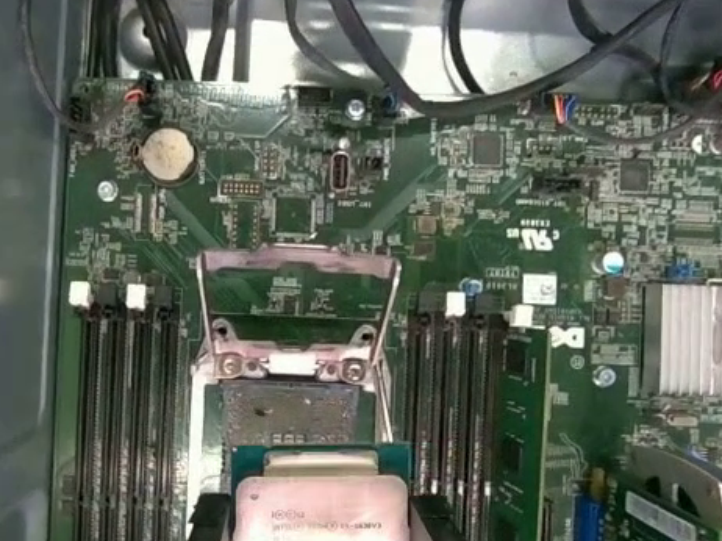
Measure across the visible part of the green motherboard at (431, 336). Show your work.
Real size ≈ 22.7 cm
Opposite edges: (60, 330), (657, 340)
Size in pixels = sqrt((657 - 60)^2 + (340 - 330)^2) = 597 px
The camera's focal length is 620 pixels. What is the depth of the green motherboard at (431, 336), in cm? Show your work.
Depth = focal length * real size / size in pixels = 620 * 22.7 / 597 = 23.6 cm
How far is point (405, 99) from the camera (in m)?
0.217
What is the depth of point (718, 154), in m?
0.239
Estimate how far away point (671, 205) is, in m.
0.239
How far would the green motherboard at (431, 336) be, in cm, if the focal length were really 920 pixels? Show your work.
Depth = focal length * real size / size in pixels = 920 * 22.7 / 597 = 35.0 cm
